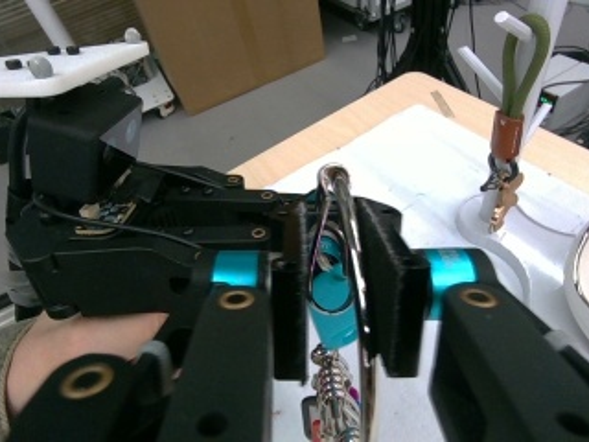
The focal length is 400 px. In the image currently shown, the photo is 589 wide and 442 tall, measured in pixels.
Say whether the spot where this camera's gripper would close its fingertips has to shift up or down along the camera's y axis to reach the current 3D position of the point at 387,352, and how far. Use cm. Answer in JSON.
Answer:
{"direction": "down", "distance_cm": 2.2}

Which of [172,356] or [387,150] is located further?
[387,150]

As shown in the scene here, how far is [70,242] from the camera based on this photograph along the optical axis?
138mm

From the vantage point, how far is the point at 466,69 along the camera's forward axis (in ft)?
5.662

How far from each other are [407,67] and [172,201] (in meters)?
1.325

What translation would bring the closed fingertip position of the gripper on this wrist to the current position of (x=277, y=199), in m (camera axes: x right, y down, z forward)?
(-0.016, -0.016, 0.069)

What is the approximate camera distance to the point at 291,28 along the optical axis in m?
1.790

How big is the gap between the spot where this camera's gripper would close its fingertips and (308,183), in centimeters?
37.0

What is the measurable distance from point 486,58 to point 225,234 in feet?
6.392

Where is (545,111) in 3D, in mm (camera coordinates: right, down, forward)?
(205, -90, 326)

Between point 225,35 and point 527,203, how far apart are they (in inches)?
62.04

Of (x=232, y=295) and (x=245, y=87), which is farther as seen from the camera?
(x=245, y=87)

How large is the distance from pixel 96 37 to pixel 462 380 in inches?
105.26

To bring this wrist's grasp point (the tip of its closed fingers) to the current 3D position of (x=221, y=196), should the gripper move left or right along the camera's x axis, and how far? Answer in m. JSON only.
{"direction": "left", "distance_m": 0.040}

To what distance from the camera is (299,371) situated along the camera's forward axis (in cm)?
8.5

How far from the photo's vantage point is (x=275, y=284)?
79 millimetres

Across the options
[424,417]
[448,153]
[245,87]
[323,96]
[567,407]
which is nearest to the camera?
[567,407]

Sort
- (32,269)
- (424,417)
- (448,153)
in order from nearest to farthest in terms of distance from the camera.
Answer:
1. (32,269)
2. (424,417)
3. (448,153)

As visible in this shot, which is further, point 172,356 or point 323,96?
point 323,96

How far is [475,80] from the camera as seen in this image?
166.6cm

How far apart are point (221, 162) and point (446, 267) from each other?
1551 mm

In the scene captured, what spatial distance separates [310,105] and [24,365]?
5.486ft

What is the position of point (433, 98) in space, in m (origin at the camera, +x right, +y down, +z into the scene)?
(0.198, -0.175, 0.570)

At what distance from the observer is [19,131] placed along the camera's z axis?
13.7cm

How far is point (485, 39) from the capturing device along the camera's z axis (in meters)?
1.836

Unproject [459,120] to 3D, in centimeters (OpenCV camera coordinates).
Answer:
(21.7, -13.2, 52.7)

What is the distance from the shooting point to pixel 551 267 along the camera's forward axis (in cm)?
33.4
